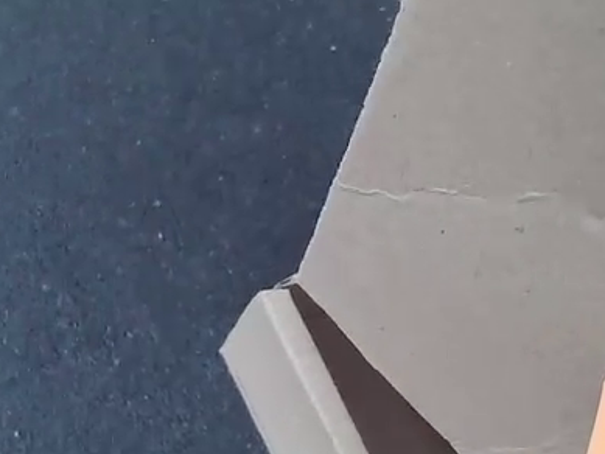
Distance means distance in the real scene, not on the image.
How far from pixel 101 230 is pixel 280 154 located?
2.49 inches

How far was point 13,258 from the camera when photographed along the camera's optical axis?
0.253 metres

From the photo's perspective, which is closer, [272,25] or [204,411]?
[204,411]

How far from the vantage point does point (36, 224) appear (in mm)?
258

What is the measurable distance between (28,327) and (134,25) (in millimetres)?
109

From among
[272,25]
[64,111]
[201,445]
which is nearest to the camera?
[201,445]

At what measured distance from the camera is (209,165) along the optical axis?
275 millimetres

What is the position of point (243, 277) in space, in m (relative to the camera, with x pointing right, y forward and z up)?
(-0.018, 0.266, -0.016)

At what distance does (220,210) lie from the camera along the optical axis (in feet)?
0.890

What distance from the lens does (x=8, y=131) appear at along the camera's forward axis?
0.869 ft

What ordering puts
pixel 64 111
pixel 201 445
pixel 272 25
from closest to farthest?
pixel 201 445, pixel 64 111, pixel 272 25

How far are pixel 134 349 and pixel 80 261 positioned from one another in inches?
1.25

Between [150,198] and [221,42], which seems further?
[221,42]

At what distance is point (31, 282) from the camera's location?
252mm

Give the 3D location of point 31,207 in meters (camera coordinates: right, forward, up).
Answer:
(-0.085, 0.259, 0.006)

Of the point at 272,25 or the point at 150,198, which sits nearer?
the point at 150,198

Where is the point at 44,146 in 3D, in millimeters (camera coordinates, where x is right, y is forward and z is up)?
(-83, 266, 26)

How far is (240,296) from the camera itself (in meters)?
0.265

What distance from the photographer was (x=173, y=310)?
0.850 ft

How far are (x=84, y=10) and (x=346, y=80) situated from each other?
0.095 metres

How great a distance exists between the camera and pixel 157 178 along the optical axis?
0.887 feet

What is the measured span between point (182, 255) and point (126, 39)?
0.079 metres

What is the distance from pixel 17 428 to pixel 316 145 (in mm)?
133
